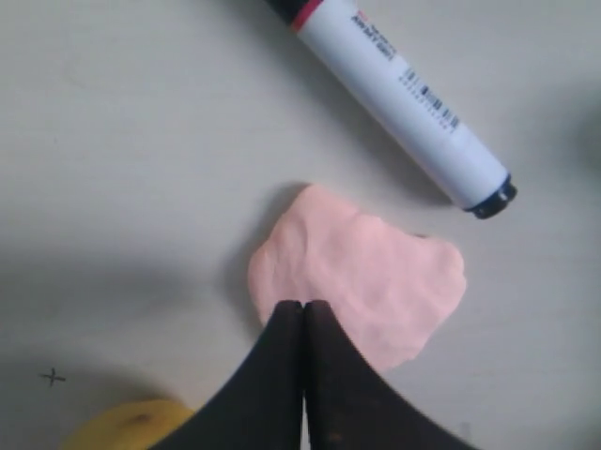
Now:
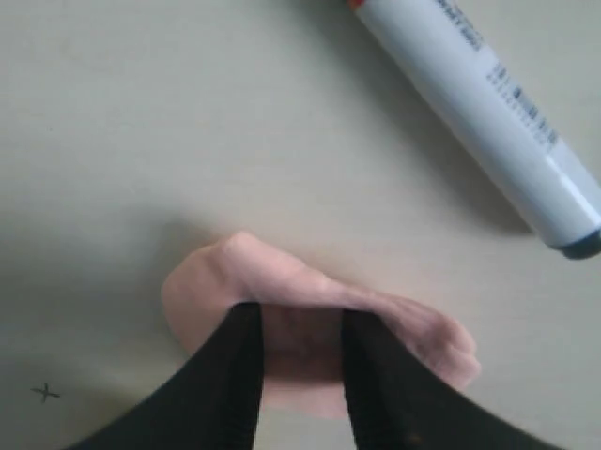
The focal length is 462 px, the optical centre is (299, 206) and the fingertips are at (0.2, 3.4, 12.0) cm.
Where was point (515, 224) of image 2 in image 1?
[439, 196]
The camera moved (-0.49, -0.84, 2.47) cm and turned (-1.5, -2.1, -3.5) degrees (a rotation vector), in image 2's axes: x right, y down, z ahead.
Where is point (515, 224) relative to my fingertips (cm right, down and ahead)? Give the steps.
Match in image 1: (439, 196)
Lens distortion: small
Corrected for the turn = (439, 196) rotated by (1.5, 2.1, 3.5) degrees = (459, 193)
Disparity in x = 459 - 515 = -56 px
Pixels from centre = 459 - 299 = 160 px
Depth = (focal length · move right - pixels from centre · move ahead) / disparity = (462 · (-0.49) - 160 · 2.47) / (-56) = (-226.38 - 395.2) / (-56) = -621.58 / (-56) = 11.1 cm
Right of the camera = (x - centre x) · depth / focal length = (515 - 299) · 11.1 / 462 = 5.2 cm
Down from the camera = (y - centre y) · depth / focal length = (224 - 206) · 11.1 / 462 = 0.4 cm
Offset = (right, down, depth) - fingertips = (5.2, 0.4, 11.1) - (0.2, 3.4, 12.0) = (5.0, -3.0, -0.9) cm
Between the fingers? no
